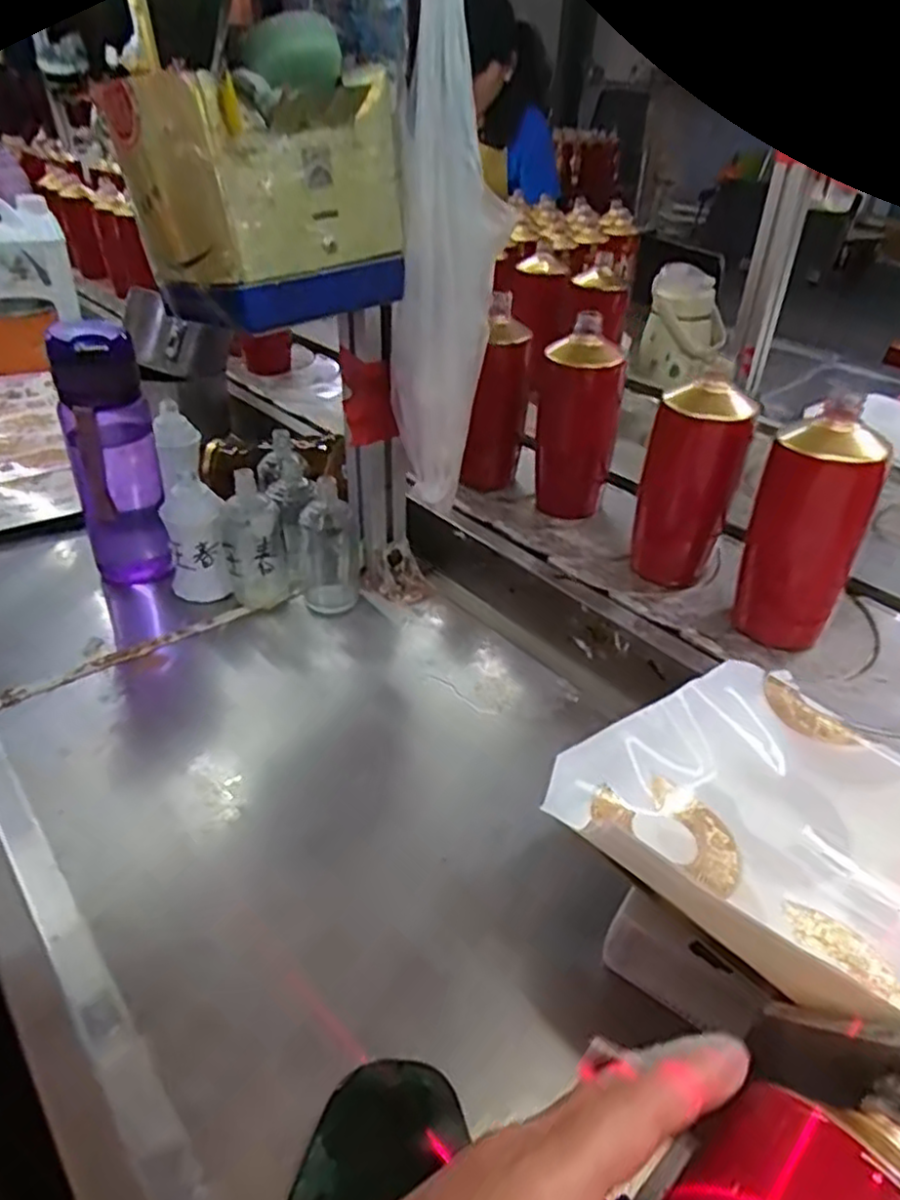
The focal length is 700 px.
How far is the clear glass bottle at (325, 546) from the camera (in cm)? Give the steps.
Opposite edges: (329, 477), (328, 616)
Real size ≈ 12.7 cm
Size in pixels = √((329 − 328)² + (616 − 477)²) = 139 px
Distance from the camera = focal length × real size / size in pixels = 700 × 12.7 / 139 = 64.0 cm
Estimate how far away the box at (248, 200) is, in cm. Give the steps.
Opposite edges: (93, 100), (394, 100)
Real size ≈ 20.2 cm
Size in pixels = 394 − 93 = 301 px
Distance from the camera = focal length × real size / size in pixels = 700 × 20.2 / 301 = 47.0 cm
